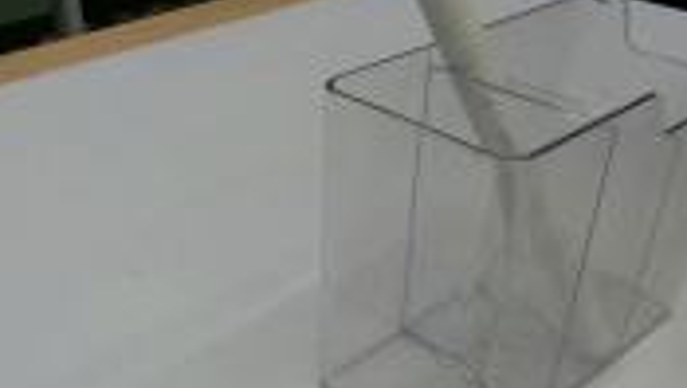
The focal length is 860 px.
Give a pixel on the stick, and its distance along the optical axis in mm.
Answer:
(453, 17), 247 mm

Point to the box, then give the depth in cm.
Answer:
(524, 248), 20.4 cm

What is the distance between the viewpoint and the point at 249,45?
55.4 cm

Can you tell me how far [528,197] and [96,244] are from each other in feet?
0.682

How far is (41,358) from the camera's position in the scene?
0.281 m

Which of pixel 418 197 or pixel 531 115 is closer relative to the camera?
pixel 418 197

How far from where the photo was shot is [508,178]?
0.192m

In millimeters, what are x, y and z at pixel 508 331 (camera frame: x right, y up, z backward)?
(42, -35, -217)

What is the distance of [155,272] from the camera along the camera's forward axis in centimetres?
33.0

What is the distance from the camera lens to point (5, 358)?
0.921 feet

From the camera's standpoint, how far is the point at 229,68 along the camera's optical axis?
1.699 feet

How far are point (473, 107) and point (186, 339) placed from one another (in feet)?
0.408

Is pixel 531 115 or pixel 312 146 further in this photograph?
pixel 312 146

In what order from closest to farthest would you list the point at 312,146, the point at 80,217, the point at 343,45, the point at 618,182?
the point at 618,182 < the point at 80,217 < the point at 312,146 < the point at 343,45

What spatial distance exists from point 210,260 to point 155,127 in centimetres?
12.9

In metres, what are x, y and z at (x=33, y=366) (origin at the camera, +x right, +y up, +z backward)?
(-0.105, -0.058, -0.277)

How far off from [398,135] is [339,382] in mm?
92

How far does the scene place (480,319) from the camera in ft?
0.698

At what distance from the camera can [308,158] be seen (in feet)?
1.376
